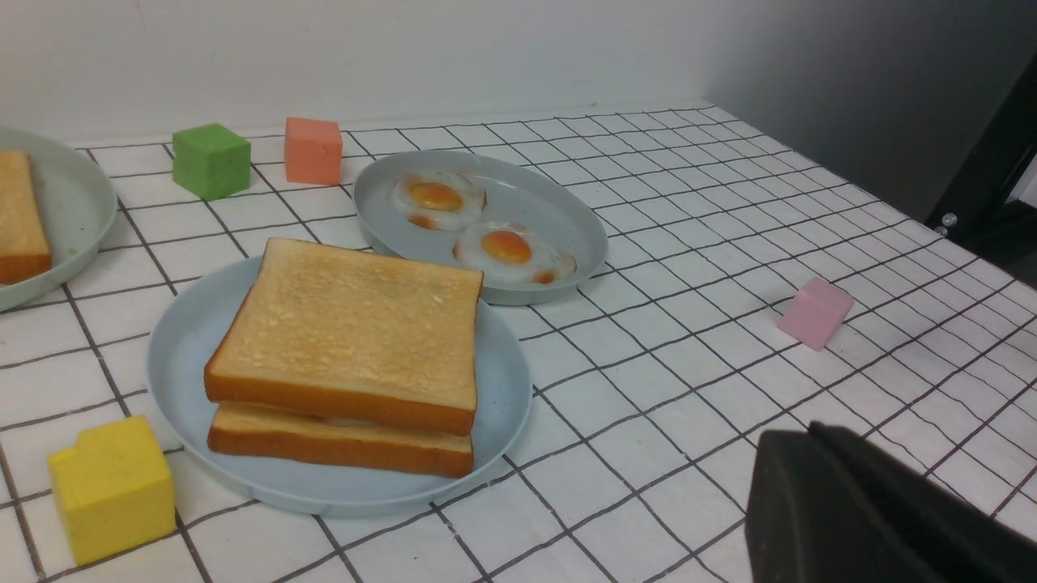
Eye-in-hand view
From the image, the width of the toast located at (347, 346) is estimated at 0.115 meters.
The real width of the pink block is roughly 0.038 meters.
The toast located at (347, 346) has a depth from the camera of 0.346 meters.
Measured from the camera, the closer of the pink block and the blue plate located at (311, 488) is the blue plate.
